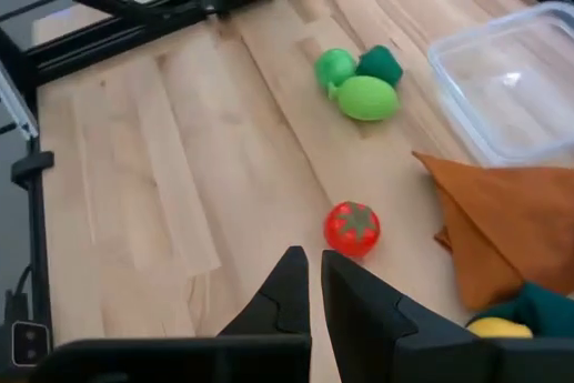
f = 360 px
Which one, the orange cloth near column 524, row 212 or the tomato near column 351, row 227, is closer to the gripper's fingertips? The tomato.
For lining up with the yellow lemon, which lateral direction is correct for the gripper? Right.
Is the tomato near column 351, row 227 positioned on the right or on the left of the dark green cloth near column 556, row 316, as seen in the image? Left.
